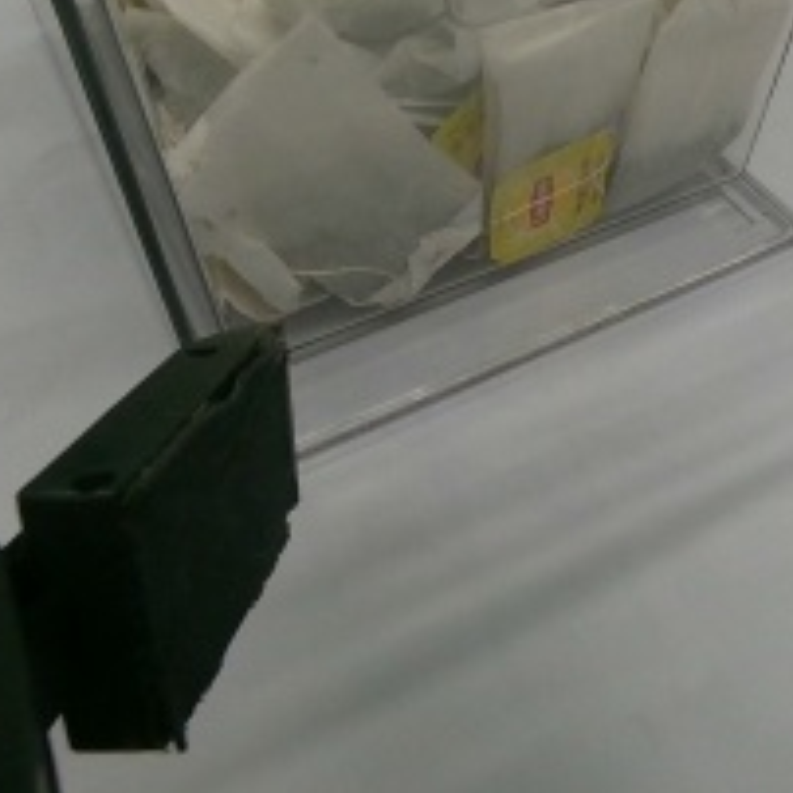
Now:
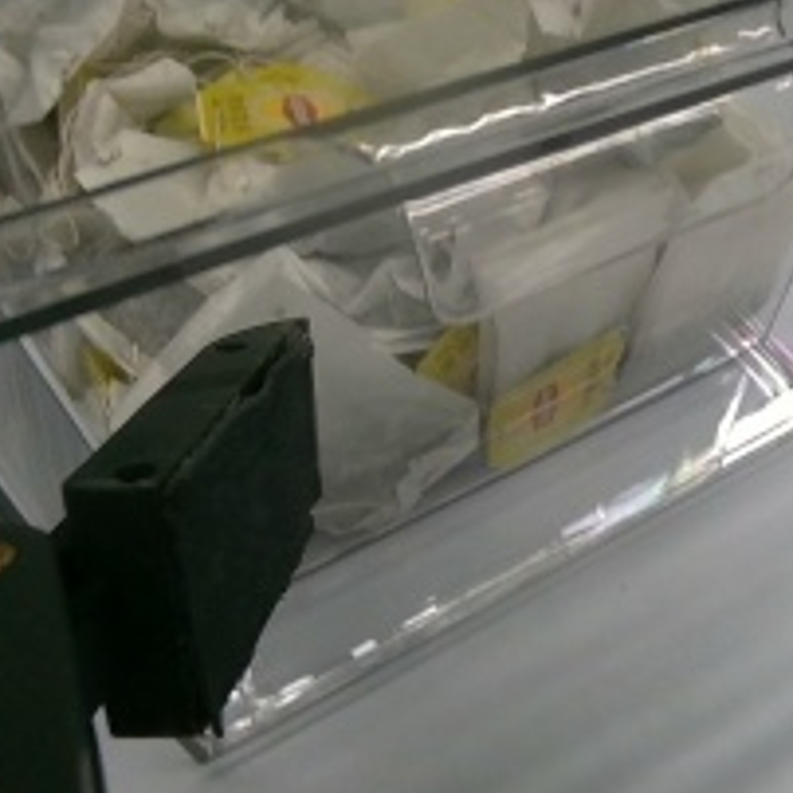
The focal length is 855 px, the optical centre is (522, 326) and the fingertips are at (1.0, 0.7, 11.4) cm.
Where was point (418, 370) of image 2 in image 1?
[431, 140]
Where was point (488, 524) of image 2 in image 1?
[490, 314]
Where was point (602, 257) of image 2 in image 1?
[592, 42]
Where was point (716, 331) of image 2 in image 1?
[697, 156]
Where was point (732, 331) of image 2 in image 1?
[711, 159]
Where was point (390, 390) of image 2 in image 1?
[407, 154]
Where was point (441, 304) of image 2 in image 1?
[453, 68]
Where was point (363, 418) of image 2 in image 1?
[382, 178]
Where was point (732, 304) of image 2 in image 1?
[711, 129]
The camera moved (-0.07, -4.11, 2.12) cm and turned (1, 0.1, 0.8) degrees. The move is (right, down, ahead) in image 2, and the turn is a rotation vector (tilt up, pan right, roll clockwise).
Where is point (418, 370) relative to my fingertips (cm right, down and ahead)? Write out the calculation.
Match in image 1: (431, 140)
Lens distortion: small
Without the rotation = (431, 140) rotated by (-1, -0.1, -0.8) degrees = (427, 157)
Parallax in y = 157 - 370 = -213 px
Pixels from centre = 157 - 326 = -169 px
Depth = (focal length · move down - pixels from centre · move ahead) / parallax = (855 · (-4.11) - (-169) · 2.12) / (-213) = (-3514.05 - (-358.28)) / (-213) = -3155.77 / (-213) = 14.8 cm
Right of the camera = (x - centre x) · depth / focal length = (418 - 522) · 14.8 / 855 = -1.8 cm
Down from the camera = (y - centre y) · depth / focal length = (370 - 326) · 14.8 / 855 = 0.8 cm
Offset = (right, down, depth) - fingertips = (-1.8, 0.8, 14.8) - (1.0, 0.7, 11.4) = (-2.8, 0.1, 3.4) cm
Between the fingers? no
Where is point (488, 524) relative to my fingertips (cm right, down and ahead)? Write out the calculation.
Match in image 1: (490, 314)
Lens distortion: small
Without the rotation = (490, 314) rotated by (-1, -0.1, -0.8) degrees = (488, 329)
Parallax in y = 329 - 524 = -195 px
Pixels from centre = 329 - 326 = 3 px
Depth = (focal length · move down - pixels from centre · move ahead) / parallax = (855 · (-4.11) - 3 · 2.12) / (-195) = (-3514.05 - 6.36) / (-195) = -3520.41 / (-195) = 18.1 cm
Right of the camera = (x - centre x) · depth / focal length = (488 - 522) · 18.1 / 855 = -0.7 cm
Down from the camera = (y - centre y) · depth / focal length = (524 - 326) · 18.1 / 855 = 4.2 cm
Offset = (right, down, depth) - fingertips = (-0.7, 4.2, 18.1) - (1.0, 0.7, 11.4) = (-1.7, 3.5, 6.7) cm
Between the fingers? no
